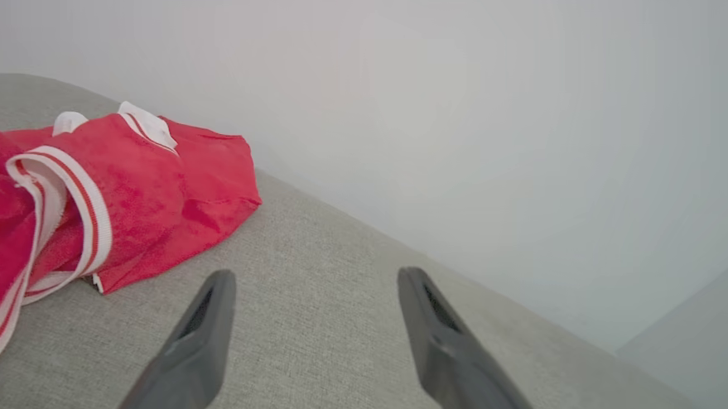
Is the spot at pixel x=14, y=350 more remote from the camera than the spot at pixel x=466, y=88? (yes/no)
no

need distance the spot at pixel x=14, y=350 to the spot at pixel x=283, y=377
14 cm

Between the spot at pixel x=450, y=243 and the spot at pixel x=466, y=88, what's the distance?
24 cm

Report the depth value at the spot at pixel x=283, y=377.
24 cm

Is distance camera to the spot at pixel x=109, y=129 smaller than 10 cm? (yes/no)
no

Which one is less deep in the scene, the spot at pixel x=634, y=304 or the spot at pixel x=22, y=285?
the spot at pixel x=22, y=285

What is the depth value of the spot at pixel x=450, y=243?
66 cm

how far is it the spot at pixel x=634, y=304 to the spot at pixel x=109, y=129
83 cm

